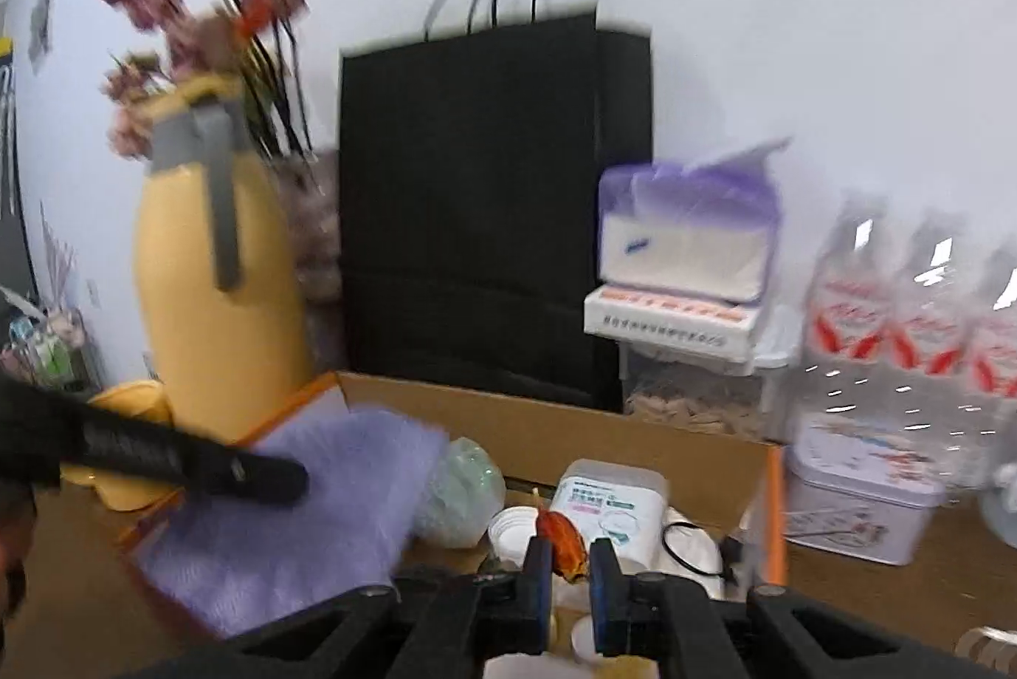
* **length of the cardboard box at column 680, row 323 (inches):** 3.8
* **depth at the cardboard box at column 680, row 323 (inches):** 11.4
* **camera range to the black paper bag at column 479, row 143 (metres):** 0.338
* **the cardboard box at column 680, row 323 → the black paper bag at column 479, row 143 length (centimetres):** 18.8
